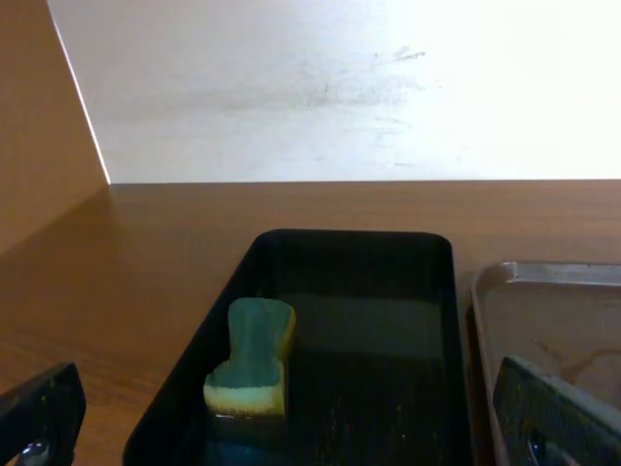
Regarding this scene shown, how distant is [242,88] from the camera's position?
23.37 inches

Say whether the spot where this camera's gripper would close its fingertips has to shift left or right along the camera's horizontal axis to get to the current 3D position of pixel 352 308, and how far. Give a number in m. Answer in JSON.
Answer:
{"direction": "right", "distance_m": 0.042}

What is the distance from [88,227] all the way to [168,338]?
307 millimetres

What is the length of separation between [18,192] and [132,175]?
183 millimetres

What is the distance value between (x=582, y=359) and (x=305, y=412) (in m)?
0.20

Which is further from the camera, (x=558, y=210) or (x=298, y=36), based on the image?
(x=298, y=36)

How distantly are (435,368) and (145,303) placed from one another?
0.28 metres

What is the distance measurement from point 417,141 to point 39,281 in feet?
1.66

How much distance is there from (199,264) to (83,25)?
1.400 feet

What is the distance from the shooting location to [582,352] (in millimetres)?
313

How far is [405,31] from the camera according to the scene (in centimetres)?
51.4

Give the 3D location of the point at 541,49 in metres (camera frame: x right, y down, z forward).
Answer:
(0.266, -0.212, 0.493)

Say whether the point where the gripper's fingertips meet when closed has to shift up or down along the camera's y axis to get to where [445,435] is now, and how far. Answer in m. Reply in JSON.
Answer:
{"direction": "down", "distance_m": 0.093}

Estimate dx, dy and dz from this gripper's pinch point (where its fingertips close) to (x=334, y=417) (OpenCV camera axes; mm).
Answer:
(21, 91, 190)

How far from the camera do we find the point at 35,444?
7.7 centimetres

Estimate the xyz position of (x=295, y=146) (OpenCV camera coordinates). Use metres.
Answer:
(-0.023, -0.126, 0.619)

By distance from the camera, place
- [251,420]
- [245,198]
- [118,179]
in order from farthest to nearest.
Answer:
[118,179] → [245,198] → [251,420]

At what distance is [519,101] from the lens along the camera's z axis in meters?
0.53

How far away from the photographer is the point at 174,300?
0.42m

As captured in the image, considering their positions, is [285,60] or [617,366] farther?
[285,60]

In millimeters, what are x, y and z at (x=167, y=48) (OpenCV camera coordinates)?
(-205, -264, 591)

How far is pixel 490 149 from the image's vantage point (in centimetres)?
56.1

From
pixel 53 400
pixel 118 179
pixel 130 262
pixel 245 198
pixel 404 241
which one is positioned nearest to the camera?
pixel 53 400

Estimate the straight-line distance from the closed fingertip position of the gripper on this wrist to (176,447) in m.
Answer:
0.22

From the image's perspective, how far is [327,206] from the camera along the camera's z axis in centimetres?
56.4

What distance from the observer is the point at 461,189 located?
56.4cm
